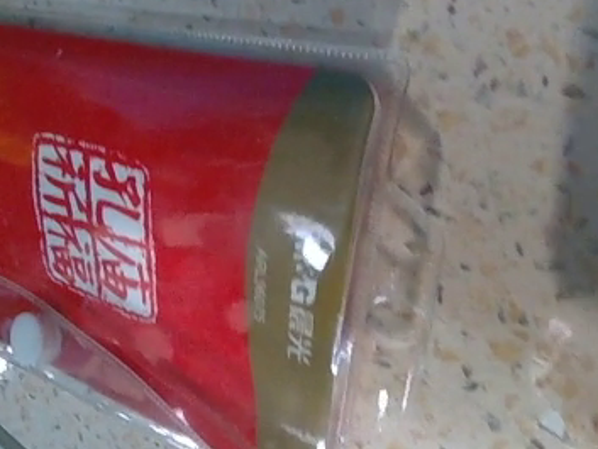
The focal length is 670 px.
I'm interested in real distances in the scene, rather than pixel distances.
- Euclidean distance pixel x=485, y=366 to pixel x=495, y=336: 0.6 cm
- camera depth of pixel x=344, y=273: 11.6 cm
- pixel x=204, y=155 depth value: 12.3 cm
- closest between pixel x=112, y=226 and pixel x=495, y=336: pixel x=495, y=336
